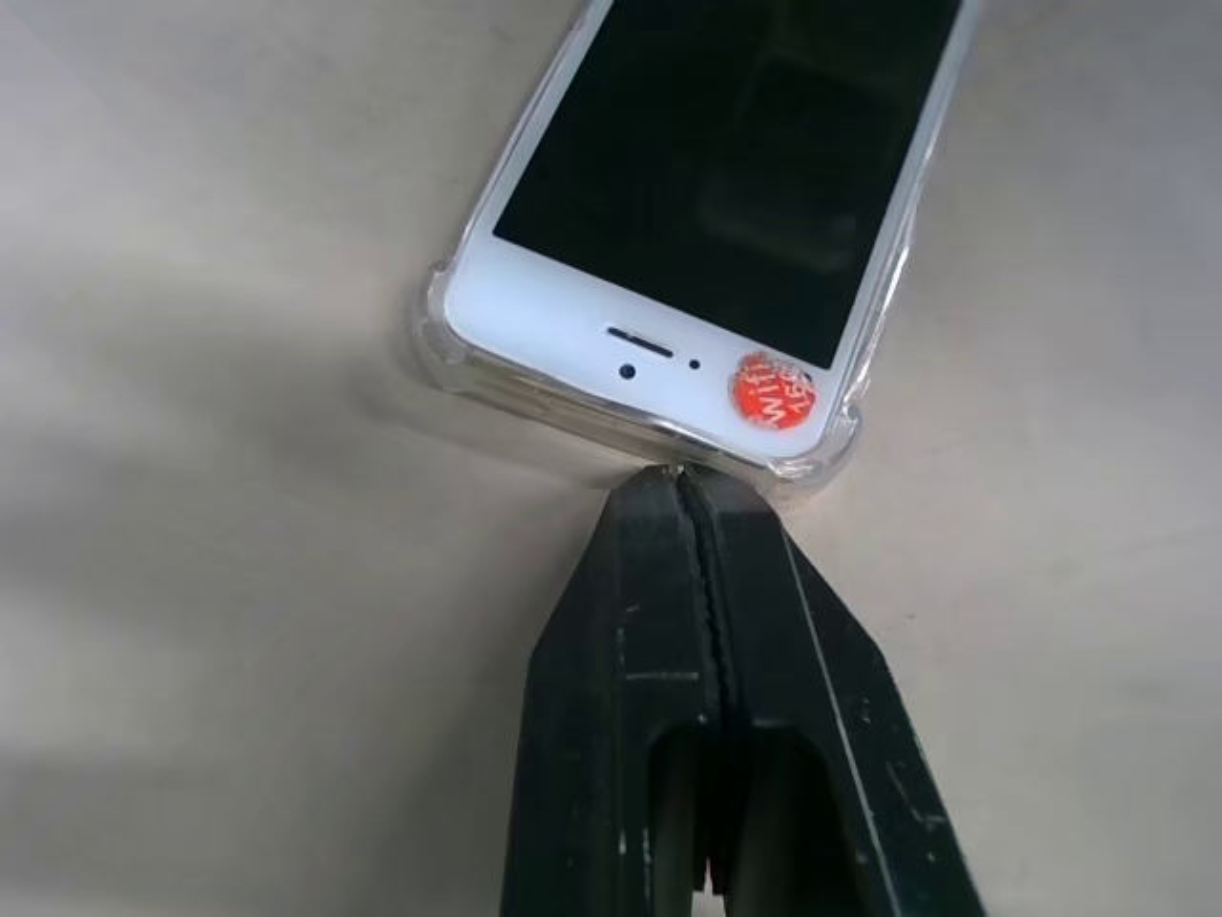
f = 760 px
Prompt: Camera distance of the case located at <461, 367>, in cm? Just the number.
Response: 9.9

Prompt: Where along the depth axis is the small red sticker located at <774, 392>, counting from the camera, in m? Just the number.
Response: 0.102

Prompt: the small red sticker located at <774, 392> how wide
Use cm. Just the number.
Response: 1.1

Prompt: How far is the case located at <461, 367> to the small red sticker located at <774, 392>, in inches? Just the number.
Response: 1.6

